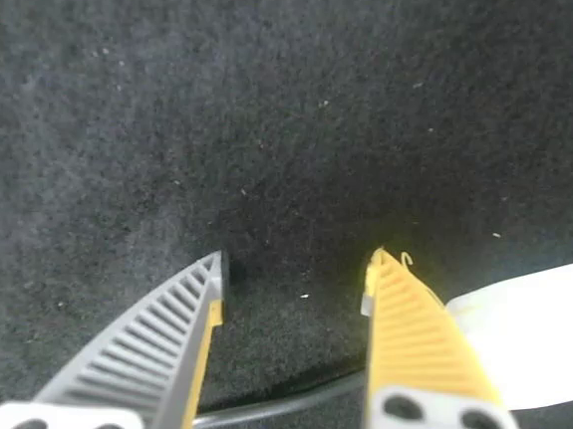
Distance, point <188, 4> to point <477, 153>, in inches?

approx 2.9 inches

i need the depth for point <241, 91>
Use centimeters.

10.1 centimeters, roughly.

